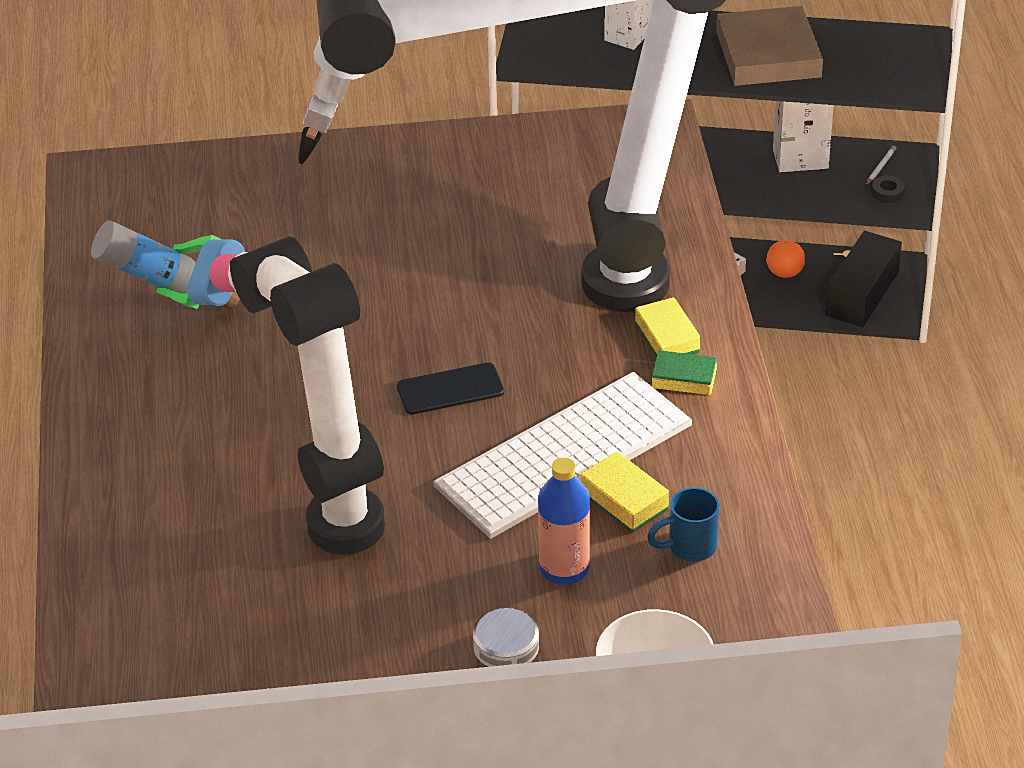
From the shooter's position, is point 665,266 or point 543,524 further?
point 665,266

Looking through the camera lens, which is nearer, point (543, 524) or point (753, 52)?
point (543, 524)

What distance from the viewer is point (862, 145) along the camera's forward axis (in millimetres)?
5228

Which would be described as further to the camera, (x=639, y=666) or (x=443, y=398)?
(x=443, y=398)

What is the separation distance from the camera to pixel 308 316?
131.63 inches

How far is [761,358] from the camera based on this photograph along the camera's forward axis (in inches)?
151.97

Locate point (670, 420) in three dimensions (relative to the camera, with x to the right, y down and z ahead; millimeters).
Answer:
(223, 51, 3747)

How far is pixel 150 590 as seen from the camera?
3543 mm

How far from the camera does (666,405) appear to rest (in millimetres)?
3765

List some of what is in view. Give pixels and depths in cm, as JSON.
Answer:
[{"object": "sponge", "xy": [625, 492], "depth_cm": 361.0}, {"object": "can", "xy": [505, 638], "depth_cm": 342.1}]

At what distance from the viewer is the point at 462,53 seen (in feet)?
19.603

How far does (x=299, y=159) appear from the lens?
370.7 cm

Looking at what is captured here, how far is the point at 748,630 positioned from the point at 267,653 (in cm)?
62.7

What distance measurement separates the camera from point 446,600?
352.0cm

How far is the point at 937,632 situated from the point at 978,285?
2.614 meters

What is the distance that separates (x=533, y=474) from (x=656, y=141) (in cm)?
50.8

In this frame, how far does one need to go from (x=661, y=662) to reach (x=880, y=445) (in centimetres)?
228.5

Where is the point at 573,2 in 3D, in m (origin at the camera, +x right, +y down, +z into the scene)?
(0.083, -0.515, 3.588)
